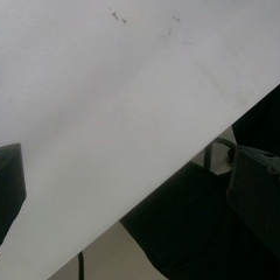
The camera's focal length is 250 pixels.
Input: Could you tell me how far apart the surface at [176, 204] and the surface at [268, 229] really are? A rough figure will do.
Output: Looks like 0.33m.
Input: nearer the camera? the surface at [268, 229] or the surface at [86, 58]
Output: The nearer one is the surface at [268, 229].
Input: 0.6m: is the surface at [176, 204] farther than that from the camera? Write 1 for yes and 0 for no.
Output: 0
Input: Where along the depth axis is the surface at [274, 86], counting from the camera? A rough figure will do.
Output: 0.29m from the camera.
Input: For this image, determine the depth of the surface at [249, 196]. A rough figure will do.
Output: It's about 0.09m away.
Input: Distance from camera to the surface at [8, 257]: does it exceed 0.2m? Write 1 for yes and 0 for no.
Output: 1
